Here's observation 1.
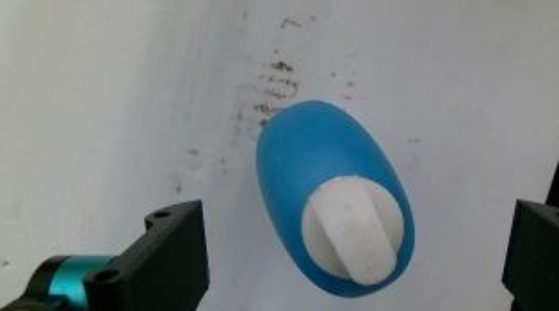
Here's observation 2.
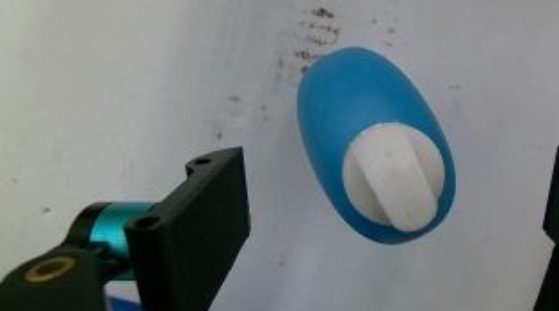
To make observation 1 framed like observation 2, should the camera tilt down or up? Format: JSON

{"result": "down"}

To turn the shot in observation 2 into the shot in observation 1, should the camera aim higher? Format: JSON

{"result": "yes"}

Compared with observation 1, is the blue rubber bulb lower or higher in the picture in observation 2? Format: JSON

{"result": "higher"}

